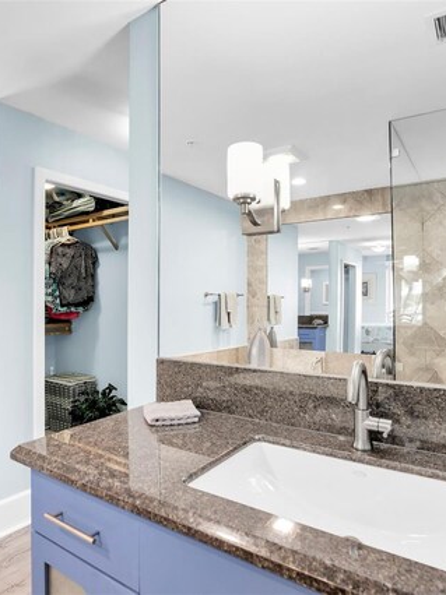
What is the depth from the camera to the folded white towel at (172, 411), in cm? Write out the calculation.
Edge pixels: (143, 416), (199, 411)
Real span parallel to the image plane: about 16.7 cm
Apparent span = sqrt((199 - 143)^2 + (416 - 411)^2) = 56 px
Focal length: about 420 px
Depth = focal length * real span / apparent span = 420 * 16.7 / 56 = 125.2 cm
